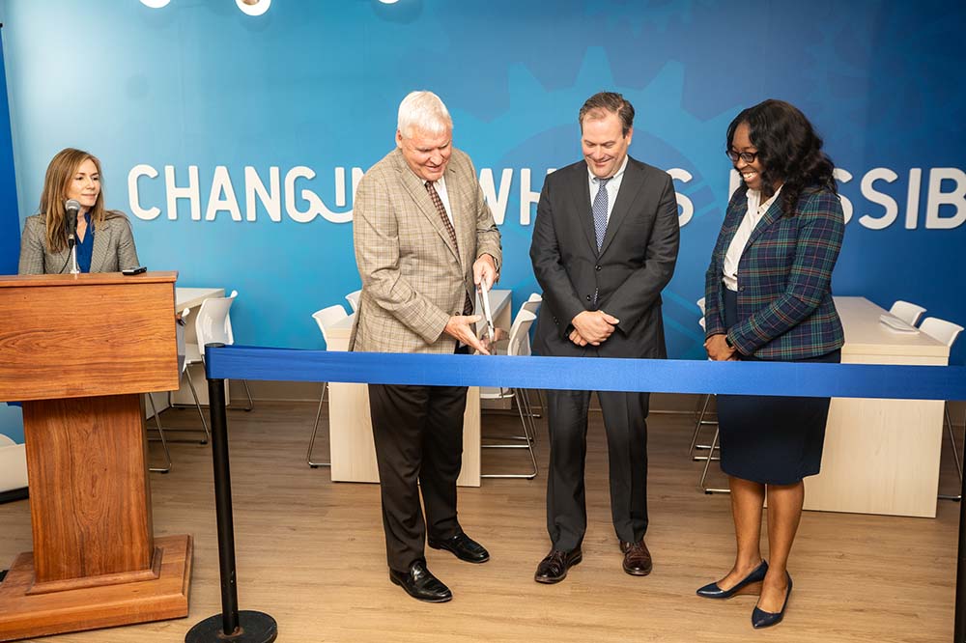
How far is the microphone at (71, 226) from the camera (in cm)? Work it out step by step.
Opposite edges: (72, 199), (72, 247)
Physical span across the view ≈ 15.9 cm
Span in the image = 247 - 199 = 48 px
Focal length ≈ 870 px
Distance from the camera = focal length × physical span / span in the image = 870 × 15.9 / 48 = 288.2 cm
